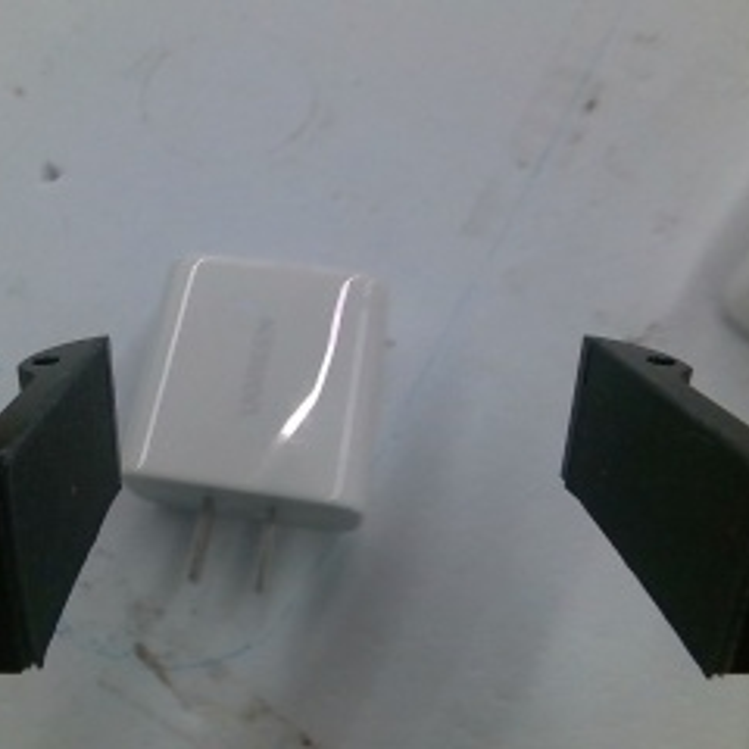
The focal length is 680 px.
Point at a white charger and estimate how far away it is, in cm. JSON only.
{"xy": [248, 435], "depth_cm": 12.7}
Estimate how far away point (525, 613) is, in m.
0.14
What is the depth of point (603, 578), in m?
0.14
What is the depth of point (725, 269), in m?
0.17
